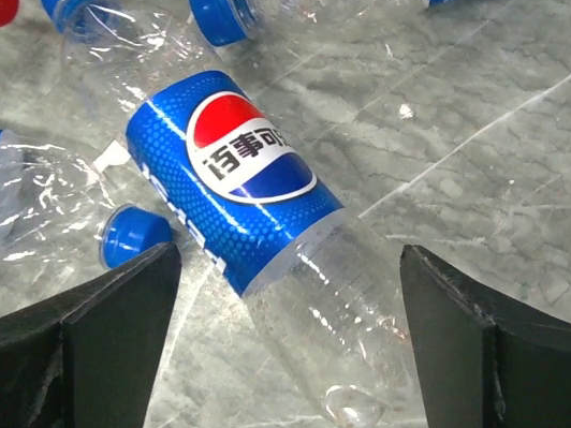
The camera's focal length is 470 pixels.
If a marble started at the blue cap at [136, 230] and rolled straight toward the right edge of the photo, would it cross the photo's centre line?
1: no
2: yes
-> 2
Imagine a barrier running down the right edge of the frame. Which would be nearer to it sideways, the blue cap at [136, 230] or the blue-labelled bottle at [307, 265]?
1: the blue cap
2: the blue-labelled bottle
-> 2
